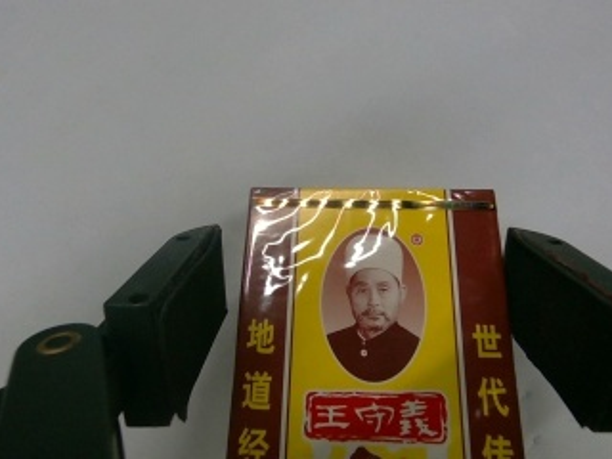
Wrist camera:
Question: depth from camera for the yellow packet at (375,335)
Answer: about 3.4 in

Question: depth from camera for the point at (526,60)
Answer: about 5.3 in

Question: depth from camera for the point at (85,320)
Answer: about 4.6 in

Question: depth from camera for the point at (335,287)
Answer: about 3.6 in

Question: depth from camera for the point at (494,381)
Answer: about 3.2 in

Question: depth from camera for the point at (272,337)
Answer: about 3.5 in

